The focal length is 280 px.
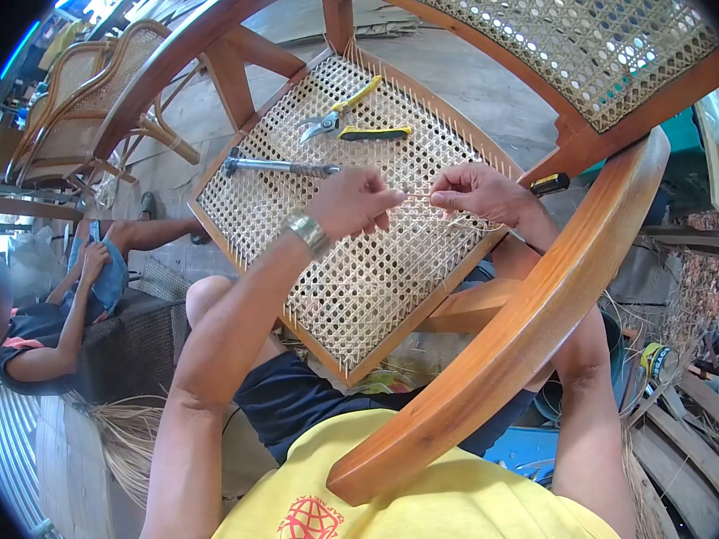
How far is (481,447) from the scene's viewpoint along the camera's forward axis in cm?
38.1

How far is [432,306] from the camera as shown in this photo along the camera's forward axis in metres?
0.418

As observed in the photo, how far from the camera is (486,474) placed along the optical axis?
20.2 cm

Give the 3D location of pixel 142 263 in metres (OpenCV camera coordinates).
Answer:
(-1.060, -0.045, 1.038)

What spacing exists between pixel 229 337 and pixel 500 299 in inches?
10.49

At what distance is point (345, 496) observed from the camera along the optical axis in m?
0.178

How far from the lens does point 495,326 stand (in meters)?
0.206

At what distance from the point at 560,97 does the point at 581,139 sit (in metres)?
0.056

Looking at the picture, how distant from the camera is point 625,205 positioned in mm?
141

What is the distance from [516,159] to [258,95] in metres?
1.025

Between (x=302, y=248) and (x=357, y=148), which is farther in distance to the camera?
(x=357, y=148)

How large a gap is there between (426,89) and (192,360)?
534mm

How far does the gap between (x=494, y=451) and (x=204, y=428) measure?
2.160ft

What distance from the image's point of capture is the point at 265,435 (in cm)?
42.4

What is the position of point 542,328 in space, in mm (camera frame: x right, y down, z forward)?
(124, 39, 155)

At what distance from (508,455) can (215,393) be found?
0.692 meters

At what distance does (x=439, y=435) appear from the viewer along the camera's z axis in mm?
166

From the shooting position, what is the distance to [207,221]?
1.582 ft

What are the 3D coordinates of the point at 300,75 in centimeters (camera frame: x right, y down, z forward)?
(-12.0, -38.3, 43.9)
